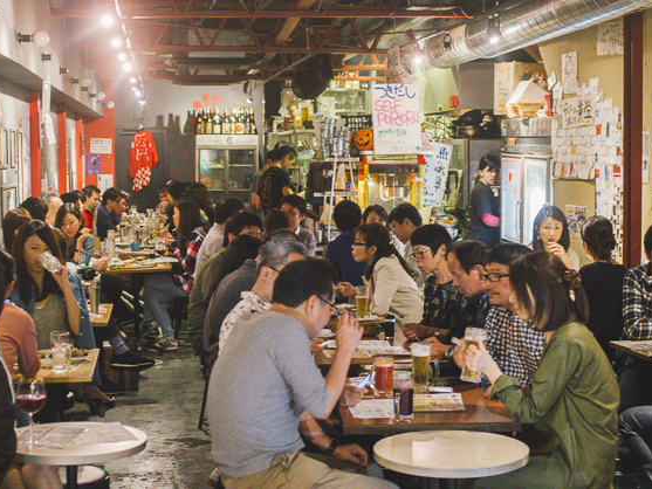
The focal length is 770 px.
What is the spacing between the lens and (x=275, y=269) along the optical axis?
378 cm

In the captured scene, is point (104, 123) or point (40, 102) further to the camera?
point (104, 123)

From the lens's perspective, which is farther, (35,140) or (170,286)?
(35,140)

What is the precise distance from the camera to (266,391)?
107 inches

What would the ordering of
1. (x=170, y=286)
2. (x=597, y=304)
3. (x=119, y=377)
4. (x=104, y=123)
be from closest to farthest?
(x=597, y=304)
(x=119, y=377)
(x=170, y=286)
(x=104, y=123)

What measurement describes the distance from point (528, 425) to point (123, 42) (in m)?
8.78

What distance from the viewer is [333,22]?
39.0 ft

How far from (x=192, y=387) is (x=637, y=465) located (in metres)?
4.08

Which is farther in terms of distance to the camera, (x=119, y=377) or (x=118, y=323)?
(x=118, y=323)

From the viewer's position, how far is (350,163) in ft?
32.4

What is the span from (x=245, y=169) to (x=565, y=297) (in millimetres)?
15602

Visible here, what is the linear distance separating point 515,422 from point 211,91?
1699cm

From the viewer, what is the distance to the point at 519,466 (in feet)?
8.76

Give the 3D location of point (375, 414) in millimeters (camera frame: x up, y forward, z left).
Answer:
(-709, 3182, -205)

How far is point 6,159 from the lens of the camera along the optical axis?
8455mm

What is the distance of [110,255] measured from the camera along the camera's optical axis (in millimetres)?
9345

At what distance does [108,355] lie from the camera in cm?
660

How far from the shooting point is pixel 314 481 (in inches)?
111

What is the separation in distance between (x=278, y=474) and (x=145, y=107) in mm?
17173

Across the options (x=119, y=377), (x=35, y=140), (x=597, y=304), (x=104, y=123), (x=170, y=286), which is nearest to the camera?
(x=597, y=304)

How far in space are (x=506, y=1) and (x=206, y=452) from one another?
6.79 meters

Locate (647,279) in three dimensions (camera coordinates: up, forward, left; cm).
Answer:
(-21, 473, -200)

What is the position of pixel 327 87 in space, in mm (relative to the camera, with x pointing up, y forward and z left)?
(2800, 13610, -21)
